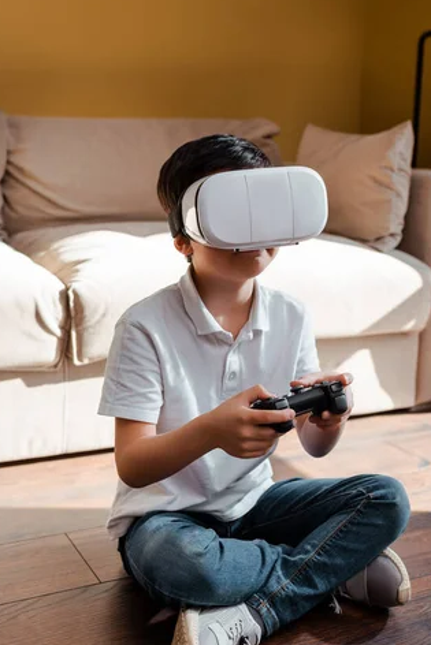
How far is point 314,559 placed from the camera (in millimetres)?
1490

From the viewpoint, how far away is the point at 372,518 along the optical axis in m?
1.51

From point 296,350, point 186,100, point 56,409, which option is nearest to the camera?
point 296,350

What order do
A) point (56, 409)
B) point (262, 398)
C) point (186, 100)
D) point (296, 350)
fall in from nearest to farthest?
point (262, 398)
point (296, 350)
point (56, 409)
point (186, 100)

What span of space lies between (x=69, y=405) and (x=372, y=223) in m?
1.00

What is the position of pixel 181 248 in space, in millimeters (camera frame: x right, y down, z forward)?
(-49, -107, 1414)

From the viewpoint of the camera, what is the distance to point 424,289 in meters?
2.55

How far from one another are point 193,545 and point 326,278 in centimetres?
113

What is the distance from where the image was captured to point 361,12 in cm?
366

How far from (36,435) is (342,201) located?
111 centimetres

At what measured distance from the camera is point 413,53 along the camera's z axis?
3437 millimetres

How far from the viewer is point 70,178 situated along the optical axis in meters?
2.77

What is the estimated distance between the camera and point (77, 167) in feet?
9.14

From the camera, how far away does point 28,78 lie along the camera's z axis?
315 cm

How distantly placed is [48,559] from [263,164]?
31.6 inches

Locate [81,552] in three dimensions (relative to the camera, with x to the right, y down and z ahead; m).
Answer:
(-0.24, 0.41, 1.76)

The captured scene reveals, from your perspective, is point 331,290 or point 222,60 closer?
point 331,290

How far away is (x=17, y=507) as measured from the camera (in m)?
1.95

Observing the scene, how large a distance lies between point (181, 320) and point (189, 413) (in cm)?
14

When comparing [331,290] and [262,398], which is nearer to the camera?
[262,398]

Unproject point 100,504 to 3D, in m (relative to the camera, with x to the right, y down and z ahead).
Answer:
(-0.23, 0.37, 1.98)

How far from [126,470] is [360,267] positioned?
123 centimetres
